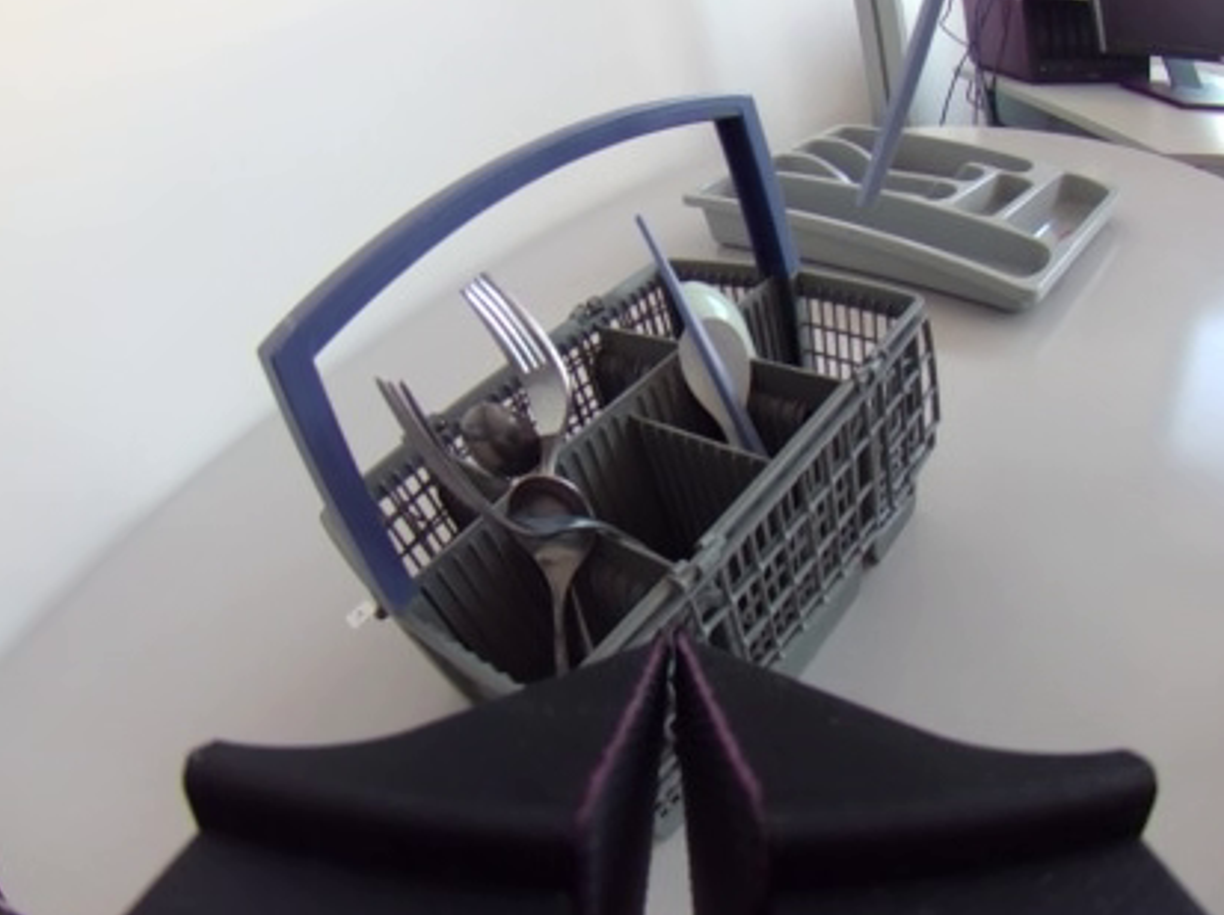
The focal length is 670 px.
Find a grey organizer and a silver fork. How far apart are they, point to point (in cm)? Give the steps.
Grey organizer: pixel (976, 229), depth: about 48.6 cm
Silver fork: pixel (514, 330), depth: about 21.2 cm
Difference in the image plane: about 34.2 cm
Depth difference = 48.6 - 21.2 = 27.4 cm
Straight-line distance = sqrt(difference in the image plane^2 + depth difference^2) = sqrt(34.2^2 + 27.4^2) = 43.8 cm
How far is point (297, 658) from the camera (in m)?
0.349
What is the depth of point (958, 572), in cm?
29.3
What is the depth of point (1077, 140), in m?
0.739
